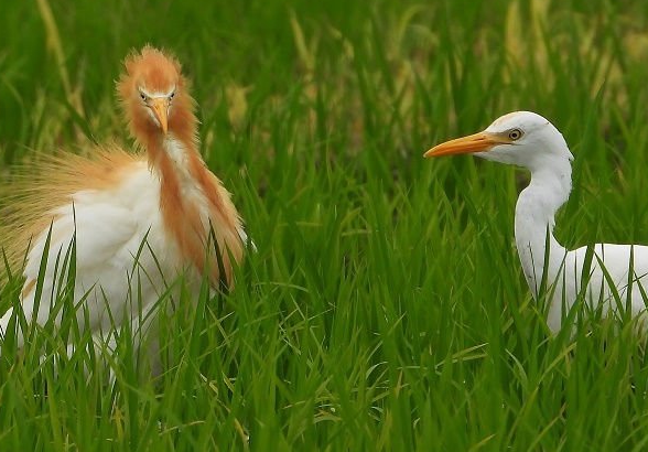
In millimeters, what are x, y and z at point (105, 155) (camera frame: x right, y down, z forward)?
(-508, -163, 7043)

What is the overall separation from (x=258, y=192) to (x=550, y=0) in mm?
3007

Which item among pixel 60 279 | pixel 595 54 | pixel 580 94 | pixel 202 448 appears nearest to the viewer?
pixel 202 448

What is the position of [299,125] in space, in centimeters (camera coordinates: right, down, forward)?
(-7, -27, 817)

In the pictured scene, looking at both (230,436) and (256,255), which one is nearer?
(230,436)

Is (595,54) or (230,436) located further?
(595,54)

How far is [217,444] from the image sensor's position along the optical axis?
17.0ft

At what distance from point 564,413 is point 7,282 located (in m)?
1.44

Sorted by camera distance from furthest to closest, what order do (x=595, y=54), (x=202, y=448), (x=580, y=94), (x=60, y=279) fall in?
(x=595, y=54) → (x=580, y=94) → (x=60, y=279) → (x=202, y=448)

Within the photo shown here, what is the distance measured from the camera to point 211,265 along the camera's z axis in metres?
6.49

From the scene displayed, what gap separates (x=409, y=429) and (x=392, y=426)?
66mm

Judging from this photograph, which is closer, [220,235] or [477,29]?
[220,235]

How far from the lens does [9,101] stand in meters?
8.80

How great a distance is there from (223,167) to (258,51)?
2058mm

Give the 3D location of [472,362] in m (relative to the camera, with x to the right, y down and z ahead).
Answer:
(0.29, 0.26, 5.84)

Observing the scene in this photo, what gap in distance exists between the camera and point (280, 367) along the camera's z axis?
6.03m

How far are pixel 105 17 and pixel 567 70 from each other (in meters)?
1.83

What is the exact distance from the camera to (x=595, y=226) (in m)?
6.46

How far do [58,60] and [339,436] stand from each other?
4435 mm

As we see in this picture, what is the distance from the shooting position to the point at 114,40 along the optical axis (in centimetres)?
976

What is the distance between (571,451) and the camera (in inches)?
190

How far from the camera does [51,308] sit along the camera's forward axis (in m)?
6.07

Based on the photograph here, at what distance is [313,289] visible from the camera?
20.2 ft
